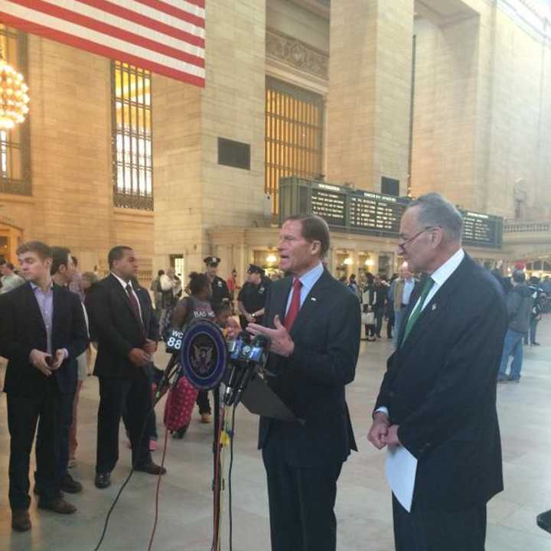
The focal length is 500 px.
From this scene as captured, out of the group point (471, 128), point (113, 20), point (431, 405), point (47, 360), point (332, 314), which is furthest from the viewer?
point (471, 128)

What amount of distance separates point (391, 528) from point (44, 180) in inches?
907

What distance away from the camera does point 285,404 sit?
6.79ft

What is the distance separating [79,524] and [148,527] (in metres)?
0.46

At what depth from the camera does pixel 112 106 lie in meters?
26.5

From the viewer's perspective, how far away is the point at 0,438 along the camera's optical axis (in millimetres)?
4828

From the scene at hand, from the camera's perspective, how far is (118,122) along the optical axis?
88.3ft

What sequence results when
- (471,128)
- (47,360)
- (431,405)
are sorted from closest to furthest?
(431,405) < (47,360) < (471,128)

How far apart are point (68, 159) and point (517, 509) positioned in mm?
23717

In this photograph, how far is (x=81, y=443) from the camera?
474 centimetres

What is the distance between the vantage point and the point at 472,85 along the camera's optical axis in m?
28.4

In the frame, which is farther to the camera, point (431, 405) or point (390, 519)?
point (390, 519)

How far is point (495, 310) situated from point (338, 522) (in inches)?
86.6

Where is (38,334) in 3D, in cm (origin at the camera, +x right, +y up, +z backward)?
(-158, -40, -331)

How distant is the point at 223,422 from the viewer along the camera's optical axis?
1.91 m

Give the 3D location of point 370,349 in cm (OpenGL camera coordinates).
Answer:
(207, -162, -1084)

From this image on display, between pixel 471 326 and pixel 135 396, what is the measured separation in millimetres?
3123

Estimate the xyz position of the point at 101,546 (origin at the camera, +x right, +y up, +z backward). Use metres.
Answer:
(-1.05, -1.63, -2.98)

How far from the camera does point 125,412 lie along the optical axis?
13.7ft

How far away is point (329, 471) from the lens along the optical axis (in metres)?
2.15

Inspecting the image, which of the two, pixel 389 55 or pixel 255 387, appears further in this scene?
pixel 389 55

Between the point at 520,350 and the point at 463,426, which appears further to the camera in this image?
the point at 520,350

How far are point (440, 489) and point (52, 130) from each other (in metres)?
24.4
